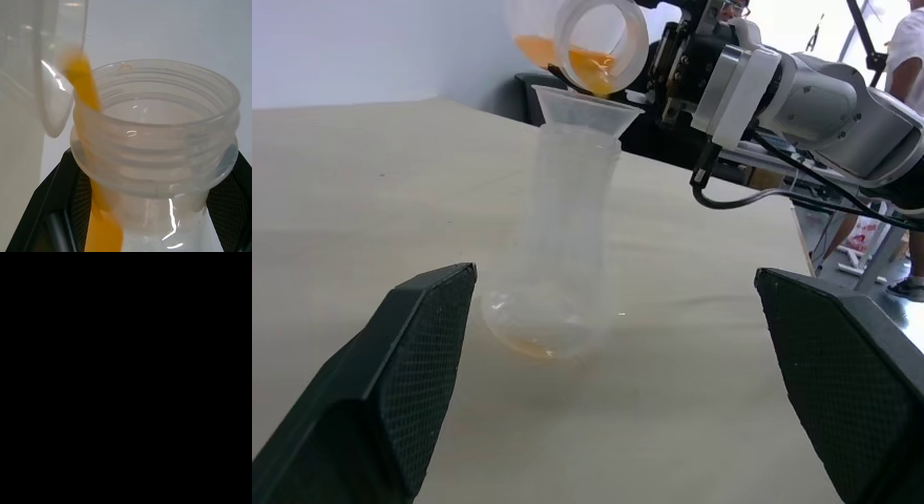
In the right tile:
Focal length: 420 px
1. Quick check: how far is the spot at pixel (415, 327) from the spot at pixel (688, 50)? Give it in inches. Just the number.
9.2
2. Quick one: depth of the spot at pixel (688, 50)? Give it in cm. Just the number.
24.1
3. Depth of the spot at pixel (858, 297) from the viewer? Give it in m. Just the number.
0.074
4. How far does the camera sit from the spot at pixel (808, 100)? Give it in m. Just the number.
0.266
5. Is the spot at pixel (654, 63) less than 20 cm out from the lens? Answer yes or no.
no
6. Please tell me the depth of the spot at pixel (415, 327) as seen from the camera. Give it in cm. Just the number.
6.8
